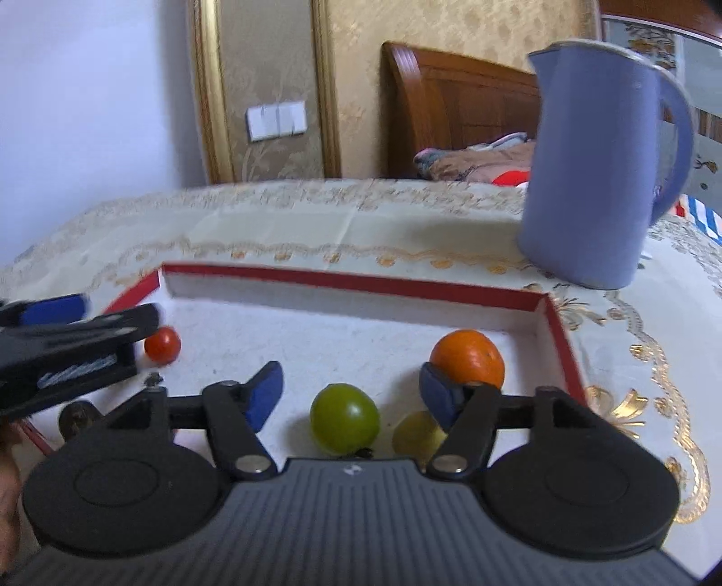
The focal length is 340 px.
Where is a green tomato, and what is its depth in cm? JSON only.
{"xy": [345, 418], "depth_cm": 13.6}
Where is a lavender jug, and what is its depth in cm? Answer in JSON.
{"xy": [596, 171], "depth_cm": 22.6}
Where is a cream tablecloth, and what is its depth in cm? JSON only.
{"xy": [316, 226], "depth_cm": 40.1}
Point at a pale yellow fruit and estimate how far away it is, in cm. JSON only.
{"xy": [418, 433], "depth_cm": 14.0}
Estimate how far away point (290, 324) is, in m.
0.243
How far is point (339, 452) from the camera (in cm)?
13.6
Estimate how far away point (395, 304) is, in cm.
23.2
